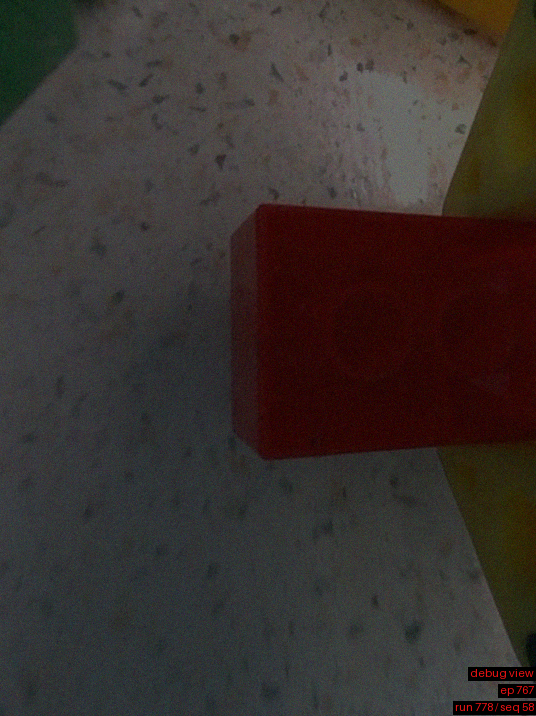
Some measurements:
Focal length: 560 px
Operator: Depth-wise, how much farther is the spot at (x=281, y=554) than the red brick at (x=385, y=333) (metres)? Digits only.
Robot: 0.027
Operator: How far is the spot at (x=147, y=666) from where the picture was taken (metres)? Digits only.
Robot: 0.094
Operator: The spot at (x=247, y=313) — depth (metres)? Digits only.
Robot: 0.078
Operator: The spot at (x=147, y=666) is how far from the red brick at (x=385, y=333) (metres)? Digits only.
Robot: 0.069
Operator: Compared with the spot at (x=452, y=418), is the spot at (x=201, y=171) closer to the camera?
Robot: No
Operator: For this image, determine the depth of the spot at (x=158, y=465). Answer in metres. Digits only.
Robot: 0.095
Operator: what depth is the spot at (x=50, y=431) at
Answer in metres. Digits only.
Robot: 0.091
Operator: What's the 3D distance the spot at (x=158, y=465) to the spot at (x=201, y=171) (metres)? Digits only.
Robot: 0.052
